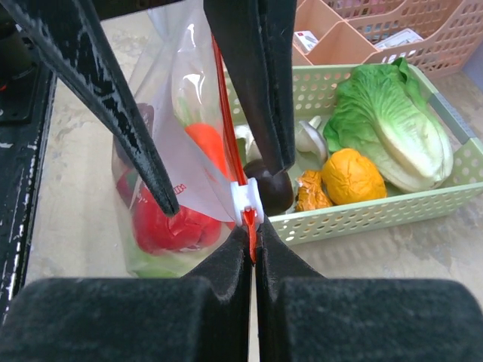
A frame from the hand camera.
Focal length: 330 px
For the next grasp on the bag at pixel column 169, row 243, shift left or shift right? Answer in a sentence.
To center on the bag at pixel column 169, row 243, the arm must translate left.
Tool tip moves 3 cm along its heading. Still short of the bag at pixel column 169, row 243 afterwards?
No.
